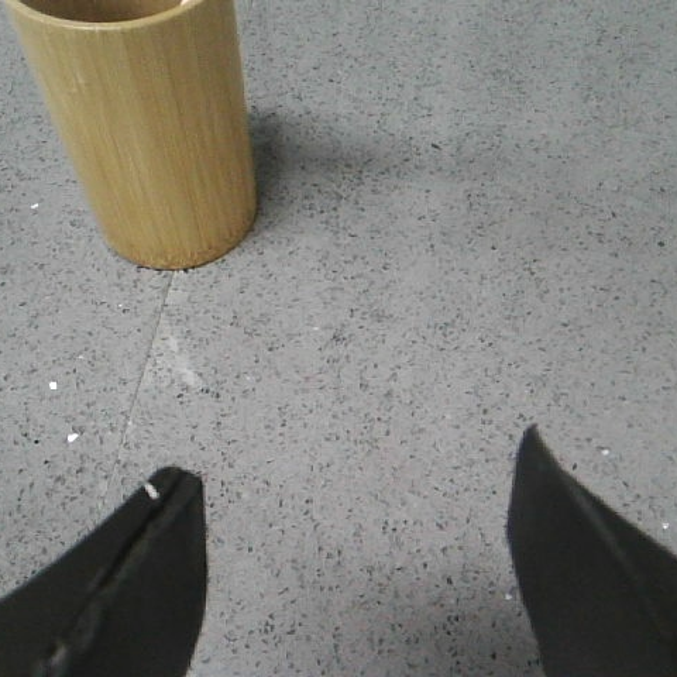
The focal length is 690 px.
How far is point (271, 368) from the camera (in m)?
0.31
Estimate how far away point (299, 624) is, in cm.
25.2
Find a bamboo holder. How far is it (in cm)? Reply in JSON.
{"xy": [138, 76], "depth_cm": 24.5}
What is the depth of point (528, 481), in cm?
10.4
